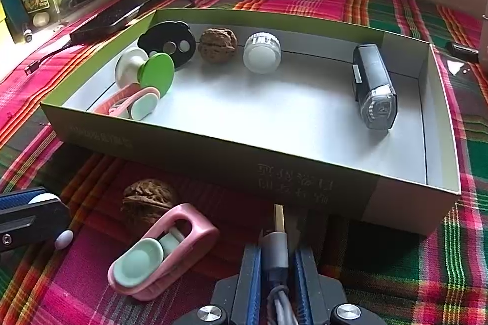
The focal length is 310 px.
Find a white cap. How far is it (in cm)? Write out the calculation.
Position in the image: (261, 52)
Endpoints: (243, 53), (281, 53)
Size in pixels = 281 - 243 = 38 px
True size ≈ 2.7 cm
Depth = focal length · true size / size in pixels = 310 · 2.7 / 38 = 22.0 cm
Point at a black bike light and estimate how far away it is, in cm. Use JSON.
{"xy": [373, 95], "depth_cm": 16.5}
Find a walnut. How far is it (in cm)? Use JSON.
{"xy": [217, 43], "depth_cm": 21.3}
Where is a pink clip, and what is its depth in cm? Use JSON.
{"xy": [157, 256], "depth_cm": 10.8}
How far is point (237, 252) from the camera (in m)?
0.13
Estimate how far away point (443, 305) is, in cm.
11.4
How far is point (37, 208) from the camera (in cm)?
11.2
